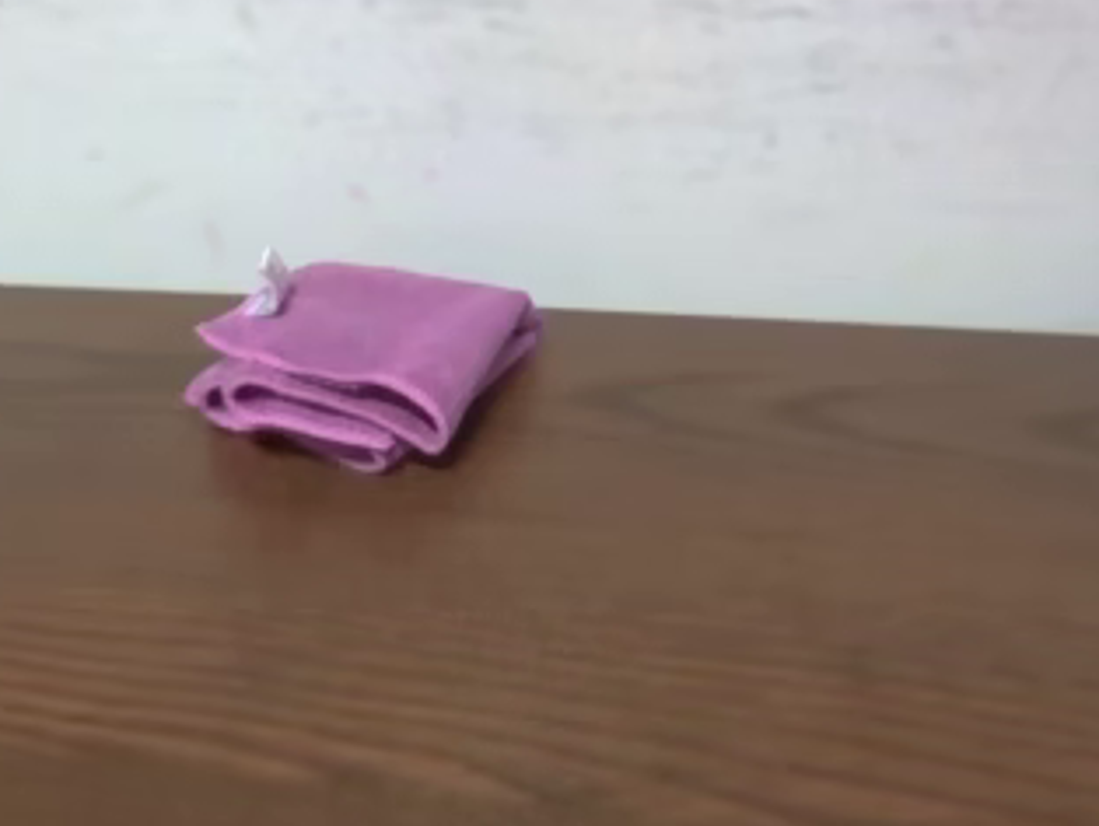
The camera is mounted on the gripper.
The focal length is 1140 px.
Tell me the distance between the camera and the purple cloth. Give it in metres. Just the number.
0.453
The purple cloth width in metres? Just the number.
0.116
